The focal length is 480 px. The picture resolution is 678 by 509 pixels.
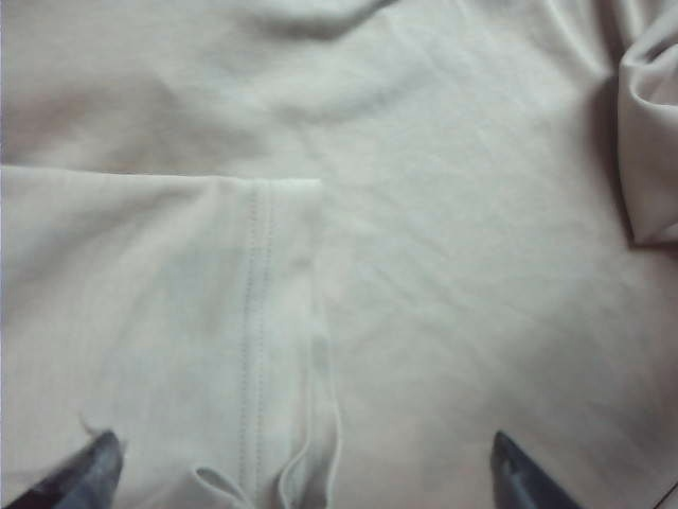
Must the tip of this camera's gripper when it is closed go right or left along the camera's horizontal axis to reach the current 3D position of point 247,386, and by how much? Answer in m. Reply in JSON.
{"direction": "left", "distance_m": 0.026}

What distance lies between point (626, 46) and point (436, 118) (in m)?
0.15

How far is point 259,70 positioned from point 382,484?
0.17 metres

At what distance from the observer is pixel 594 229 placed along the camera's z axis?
10.00 inches

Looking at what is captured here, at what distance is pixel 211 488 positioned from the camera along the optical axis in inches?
6.20

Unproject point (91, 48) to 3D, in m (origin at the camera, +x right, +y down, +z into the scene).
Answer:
(-0.086, -0.069, 0.161)

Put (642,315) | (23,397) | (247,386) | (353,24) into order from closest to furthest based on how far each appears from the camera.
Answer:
1. (23,397)
2. (247,386)
3. (353,24)
4. (642,315)

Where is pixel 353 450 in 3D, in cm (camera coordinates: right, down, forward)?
(0.2, 7.4, 18.3)

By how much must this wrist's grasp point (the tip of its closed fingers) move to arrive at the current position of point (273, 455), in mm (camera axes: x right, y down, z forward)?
(-17, 32, 74)

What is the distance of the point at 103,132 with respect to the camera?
0.521 feet

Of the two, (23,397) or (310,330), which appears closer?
(23,397)

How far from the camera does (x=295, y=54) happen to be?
19.2cm

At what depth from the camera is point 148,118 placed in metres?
0.17

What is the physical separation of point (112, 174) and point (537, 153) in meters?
0.19

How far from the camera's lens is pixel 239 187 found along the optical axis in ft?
0.58

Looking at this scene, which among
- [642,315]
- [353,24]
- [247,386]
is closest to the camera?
[247,386]

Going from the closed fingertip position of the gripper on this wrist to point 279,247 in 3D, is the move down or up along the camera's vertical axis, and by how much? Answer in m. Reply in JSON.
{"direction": "up", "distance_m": 0.041}

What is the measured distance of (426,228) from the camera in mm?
210

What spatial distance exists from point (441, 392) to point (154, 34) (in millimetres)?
176

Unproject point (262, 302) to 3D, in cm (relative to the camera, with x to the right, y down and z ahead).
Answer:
(-3.1, 1.7, 17.4)

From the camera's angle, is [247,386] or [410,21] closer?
[247,386]

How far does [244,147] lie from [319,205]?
35 millimetres

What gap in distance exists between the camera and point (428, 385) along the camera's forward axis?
0.657 ft

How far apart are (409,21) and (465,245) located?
0.10 metres

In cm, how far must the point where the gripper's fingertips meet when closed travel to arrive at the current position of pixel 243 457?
8.1

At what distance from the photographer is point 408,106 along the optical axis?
0.699 ft

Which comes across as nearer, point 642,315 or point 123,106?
point 123,106
